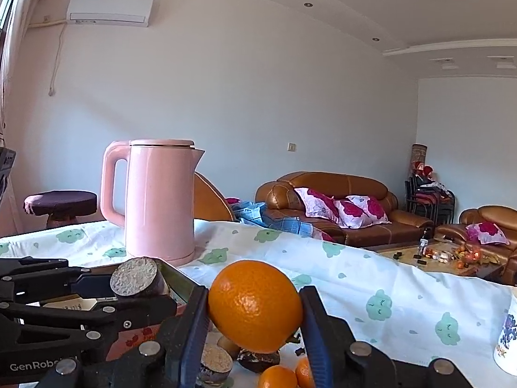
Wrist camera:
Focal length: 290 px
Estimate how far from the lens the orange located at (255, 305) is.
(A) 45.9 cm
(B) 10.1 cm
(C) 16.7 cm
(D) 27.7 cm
(B)
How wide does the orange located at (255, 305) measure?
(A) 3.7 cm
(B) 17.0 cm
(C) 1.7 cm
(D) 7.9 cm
(A)
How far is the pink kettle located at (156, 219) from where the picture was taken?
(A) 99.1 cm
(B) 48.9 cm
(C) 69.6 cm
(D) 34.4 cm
(B)
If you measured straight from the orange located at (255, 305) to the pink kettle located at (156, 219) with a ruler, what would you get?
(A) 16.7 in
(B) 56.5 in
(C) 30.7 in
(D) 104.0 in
(A)
